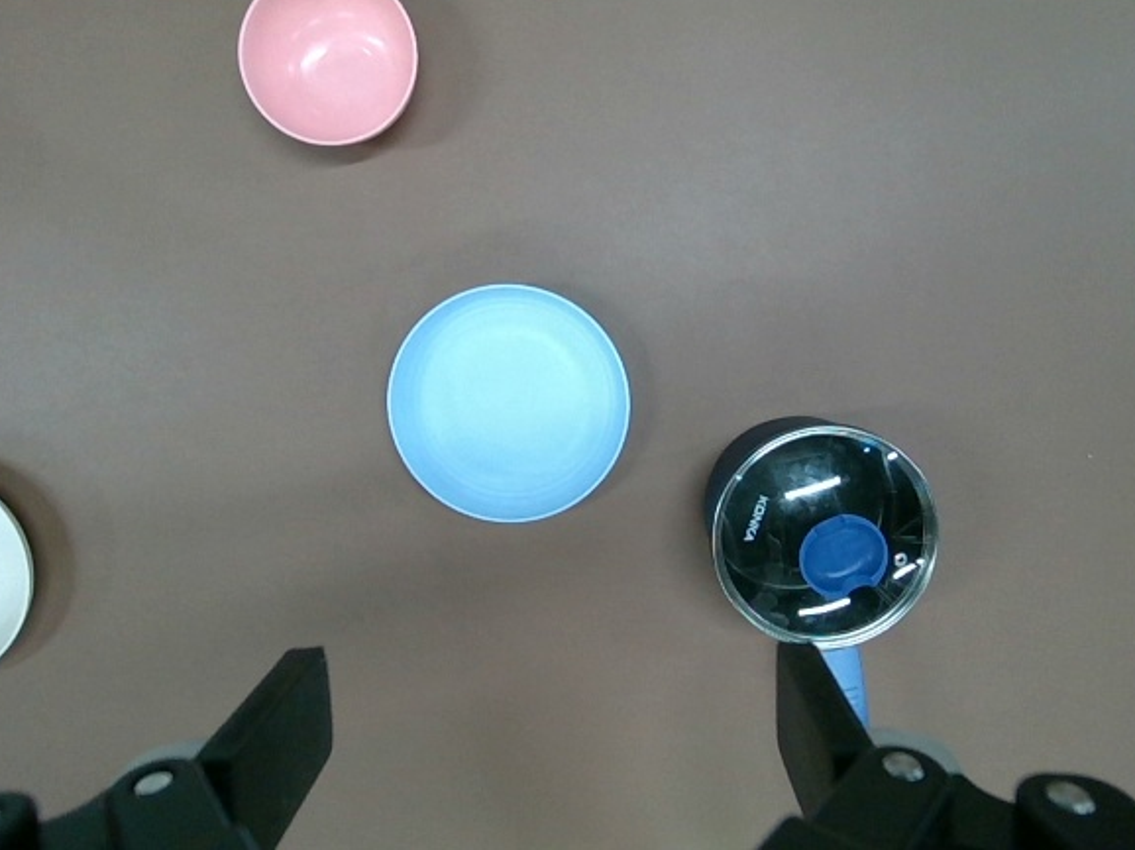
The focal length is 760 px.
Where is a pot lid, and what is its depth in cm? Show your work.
Location: (829, 532)
Edge pixels: (713, 531), (935, 539)
Size in pixels = √((935 − 713)² + (539 − 531)²) = 222 px
Real size ≈ 17.1 cm
Depth = focal length × real size ÷ size in pixels = 760 × 17.1 ÷ 222 = 58.5 cm
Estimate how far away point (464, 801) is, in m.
0.683
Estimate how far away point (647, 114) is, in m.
0.628
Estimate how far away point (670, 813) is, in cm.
68.4
